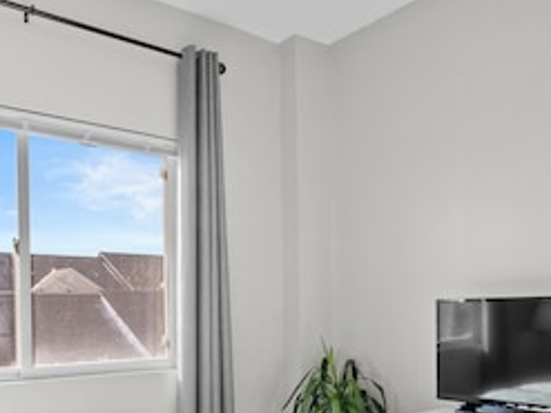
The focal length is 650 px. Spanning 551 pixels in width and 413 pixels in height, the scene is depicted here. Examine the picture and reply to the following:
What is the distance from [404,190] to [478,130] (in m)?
0.53

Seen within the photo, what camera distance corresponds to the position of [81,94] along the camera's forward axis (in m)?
3.28

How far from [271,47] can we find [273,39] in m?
0.05

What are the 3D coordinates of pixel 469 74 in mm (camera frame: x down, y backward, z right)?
(-623, -3224, 950)

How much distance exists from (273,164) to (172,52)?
0.81 m

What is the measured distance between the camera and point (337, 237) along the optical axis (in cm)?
390

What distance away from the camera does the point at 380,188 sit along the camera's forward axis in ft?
12.0

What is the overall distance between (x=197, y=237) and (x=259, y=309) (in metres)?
0.59

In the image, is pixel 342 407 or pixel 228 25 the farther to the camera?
pixel 228 25

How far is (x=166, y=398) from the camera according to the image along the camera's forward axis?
330 centimetres

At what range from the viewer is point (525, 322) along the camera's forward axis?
2558 mm

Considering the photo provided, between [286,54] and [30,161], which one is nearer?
[30,161]

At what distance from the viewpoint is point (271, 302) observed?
3740mm

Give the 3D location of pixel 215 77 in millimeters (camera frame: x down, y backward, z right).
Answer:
(-658, -3615, -302)

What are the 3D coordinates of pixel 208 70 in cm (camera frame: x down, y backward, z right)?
(-69, -360, -33)

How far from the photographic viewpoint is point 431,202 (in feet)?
10.9

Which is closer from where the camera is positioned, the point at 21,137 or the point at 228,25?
the point at 21,137

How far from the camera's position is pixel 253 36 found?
394 cm

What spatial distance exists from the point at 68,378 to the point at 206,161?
4.17 feet

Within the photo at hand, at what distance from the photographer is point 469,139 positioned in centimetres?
318

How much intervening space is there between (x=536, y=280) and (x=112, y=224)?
2072 mm
